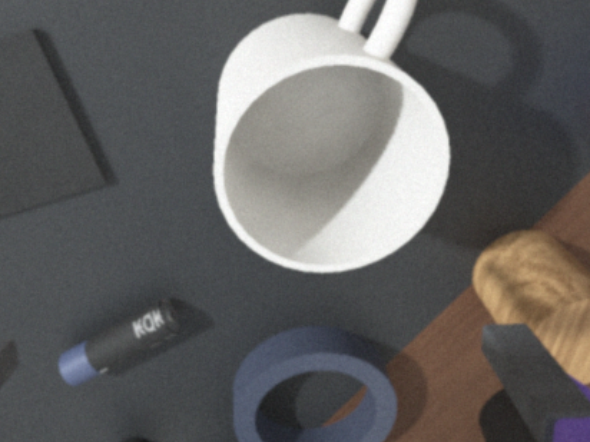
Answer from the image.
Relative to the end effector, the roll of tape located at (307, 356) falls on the right.
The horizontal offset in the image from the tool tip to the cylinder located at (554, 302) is 14 cm to the right.
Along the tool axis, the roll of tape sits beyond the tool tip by 18 cm.
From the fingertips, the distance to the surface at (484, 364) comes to 30 cm.
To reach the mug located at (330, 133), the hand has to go right.
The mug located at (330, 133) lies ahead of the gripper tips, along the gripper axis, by 17 cm.
